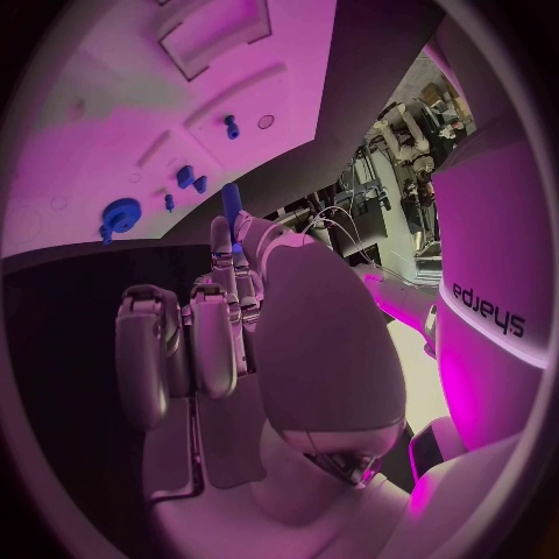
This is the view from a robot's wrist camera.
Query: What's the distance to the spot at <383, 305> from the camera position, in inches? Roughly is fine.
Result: Its depth is about 16 inches.
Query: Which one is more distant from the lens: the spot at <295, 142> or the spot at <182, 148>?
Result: The spot at <295, 142> is further away.
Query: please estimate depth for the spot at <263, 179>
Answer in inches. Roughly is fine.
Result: Close to 13 inches.
